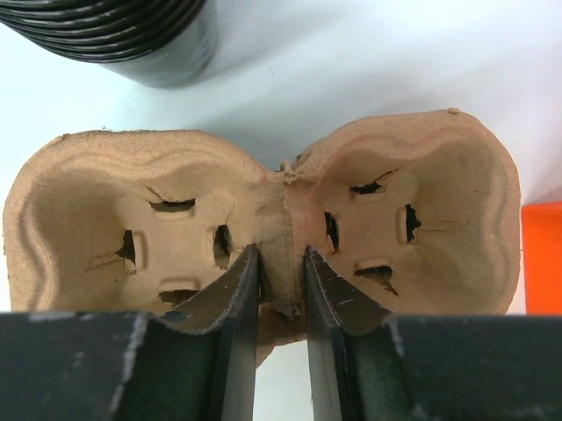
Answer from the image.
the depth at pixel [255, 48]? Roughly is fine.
8 in
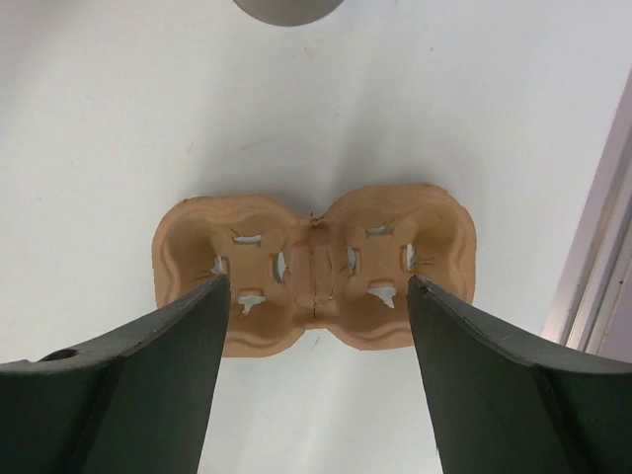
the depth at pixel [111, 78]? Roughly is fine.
11 in
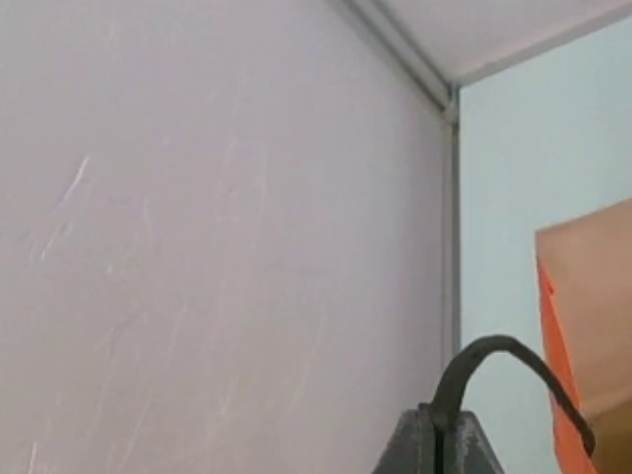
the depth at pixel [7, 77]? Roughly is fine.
18 in
